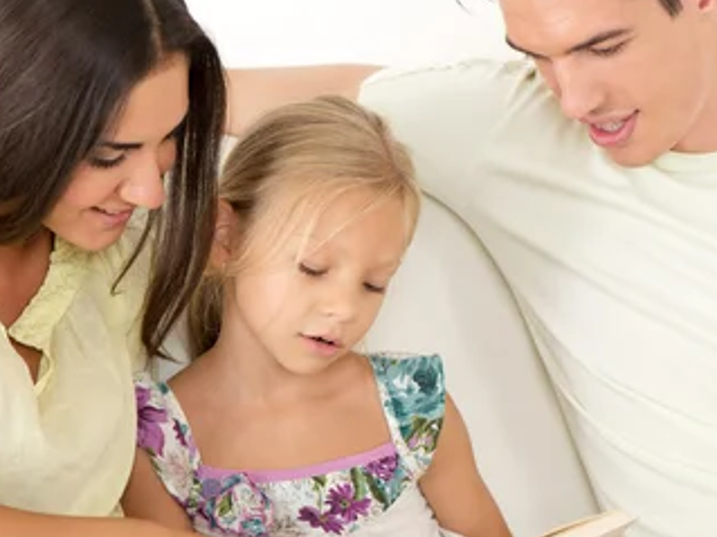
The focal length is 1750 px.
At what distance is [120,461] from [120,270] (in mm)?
254

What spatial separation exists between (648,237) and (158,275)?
66cm

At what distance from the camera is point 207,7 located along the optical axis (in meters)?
2.90

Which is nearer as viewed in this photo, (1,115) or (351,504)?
(1,115)

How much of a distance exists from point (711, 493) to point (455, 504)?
322 millimetres

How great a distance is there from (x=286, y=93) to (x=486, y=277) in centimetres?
38

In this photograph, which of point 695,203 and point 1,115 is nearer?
point 1,115

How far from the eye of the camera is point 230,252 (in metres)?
2.17

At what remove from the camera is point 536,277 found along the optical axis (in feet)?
7.74

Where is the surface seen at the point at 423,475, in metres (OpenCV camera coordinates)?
(0.08, 0.27, 2.24)

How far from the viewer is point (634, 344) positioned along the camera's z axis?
227 cm

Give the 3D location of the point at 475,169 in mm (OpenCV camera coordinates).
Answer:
(157, -132, 2361)

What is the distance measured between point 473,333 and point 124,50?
830 millimetres

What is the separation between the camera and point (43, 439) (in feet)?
6.00

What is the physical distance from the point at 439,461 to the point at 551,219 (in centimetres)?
36

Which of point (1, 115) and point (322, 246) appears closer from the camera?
point (1, 115)

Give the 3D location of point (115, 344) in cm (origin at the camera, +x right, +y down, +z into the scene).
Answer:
(-28, 9, 204)

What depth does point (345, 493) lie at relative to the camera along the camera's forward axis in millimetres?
2161

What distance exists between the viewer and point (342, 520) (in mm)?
2156

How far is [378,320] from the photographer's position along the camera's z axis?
2412mm

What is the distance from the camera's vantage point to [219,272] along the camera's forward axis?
86.2 inches
